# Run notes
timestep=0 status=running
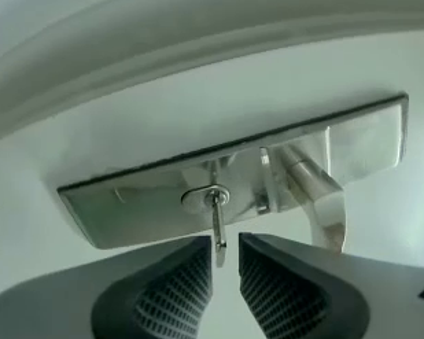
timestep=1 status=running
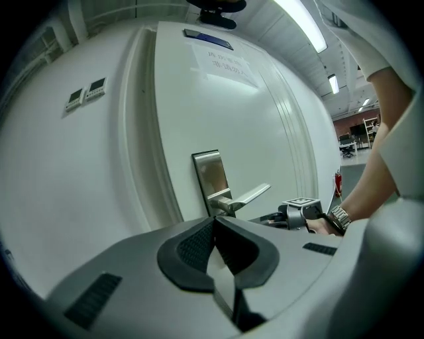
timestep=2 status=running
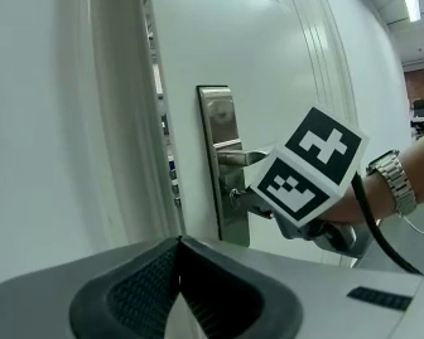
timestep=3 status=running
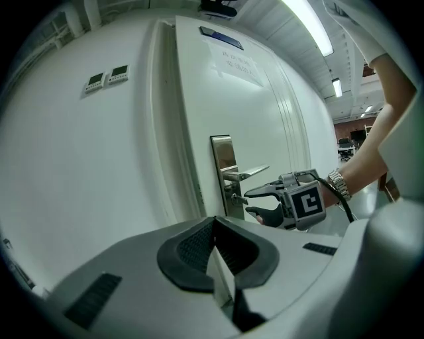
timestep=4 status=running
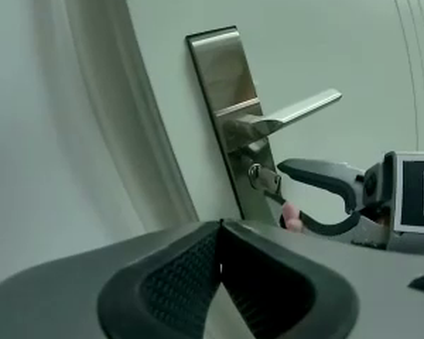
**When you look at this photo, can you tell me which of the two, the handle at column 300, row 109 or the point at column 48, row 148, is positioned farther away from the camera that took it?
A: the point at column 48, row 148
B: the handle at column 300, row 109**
A

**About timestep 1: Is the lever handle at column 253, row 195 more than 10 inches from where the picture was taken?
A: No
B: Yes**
A

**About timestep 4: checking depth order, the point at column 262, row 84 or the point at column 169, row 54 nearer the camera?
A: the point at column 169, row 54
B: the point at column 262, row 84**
A

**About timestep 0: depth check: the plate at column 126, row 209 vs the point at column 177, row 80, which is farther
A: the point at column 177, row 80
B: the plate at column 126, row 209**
B

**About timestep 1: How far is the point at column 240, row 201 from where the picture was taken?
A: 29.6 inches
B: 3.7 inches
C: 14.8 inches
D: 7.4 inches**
D

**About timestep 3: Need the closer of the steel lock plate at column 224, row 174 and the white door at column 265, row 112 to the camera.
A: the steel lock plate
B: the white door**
A

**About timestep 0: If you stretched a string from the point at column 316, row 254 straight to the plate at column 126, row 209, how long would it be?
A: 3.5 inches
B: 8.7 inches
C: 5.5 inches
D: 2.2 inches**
C

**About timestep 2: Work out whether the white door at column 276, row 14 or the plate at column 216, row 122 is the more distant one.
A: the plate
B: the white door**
B

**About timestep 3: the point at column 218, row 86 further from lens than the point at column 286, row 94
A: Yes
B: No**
B

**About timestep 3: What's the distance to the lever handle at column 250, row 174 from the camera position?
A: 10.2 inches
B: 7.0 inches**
A

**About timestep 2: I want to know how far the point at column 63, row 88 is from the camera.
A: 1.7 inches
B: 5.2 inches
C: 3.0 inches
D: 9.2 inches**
D

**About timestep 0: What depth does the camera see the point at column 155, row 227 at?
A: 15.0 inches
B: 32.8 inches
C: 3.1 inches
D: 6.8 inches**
D

